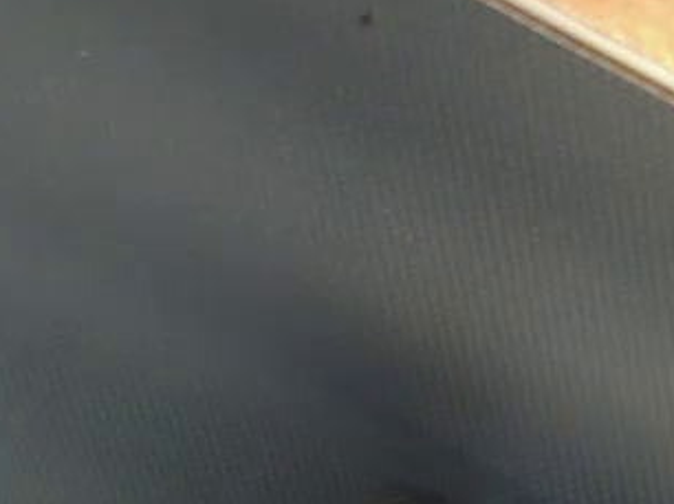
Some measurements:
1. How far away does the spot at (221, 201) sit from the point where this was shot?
The camera is 4.3 in from the spot at (221, 201).
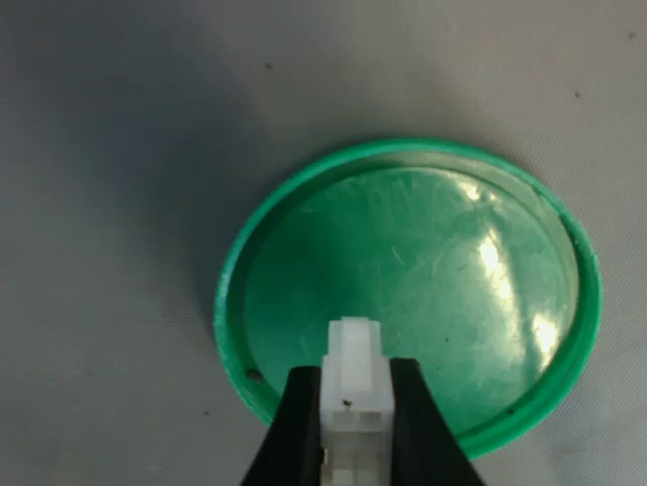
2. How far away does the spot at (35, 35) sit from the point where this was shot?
The camera is 4.8 in from the spot at (35, 35).
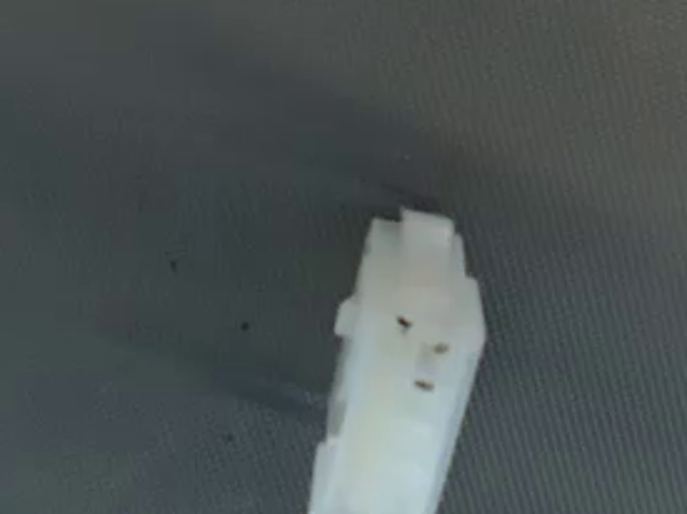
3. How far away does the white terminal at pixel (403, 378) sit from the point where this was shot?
The camera is 5.5 in from the white terminal at pixel (403, 378).
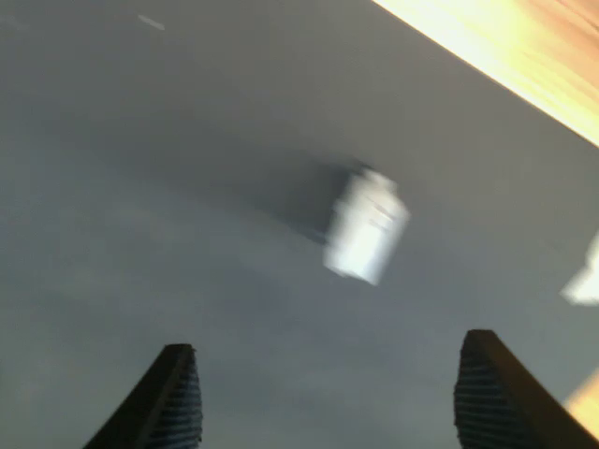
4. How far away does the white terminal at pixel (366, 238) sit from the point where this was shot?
The camera is 6.3 in from the white terminal at pixel (366, 238).
